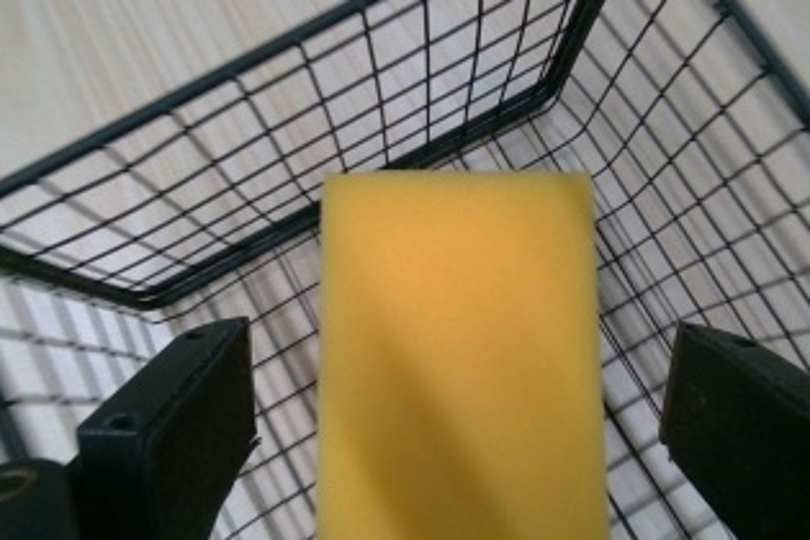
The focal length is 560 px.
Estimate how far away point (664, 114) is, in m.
0.180
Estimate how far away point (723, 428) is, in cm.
8.1
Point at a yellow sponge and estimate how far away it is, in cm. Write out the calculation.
Pixel: (461, 502)
Endpoints: (320, 393), (600, 393)
Span in the image = 600 - 320 = 280 px
True span ≈ 6.6 cm
Distance = focal length * true span / span in the image = 560 * 6.6 / 280 = 13.2 cm
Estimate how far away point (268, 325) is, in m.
0.169
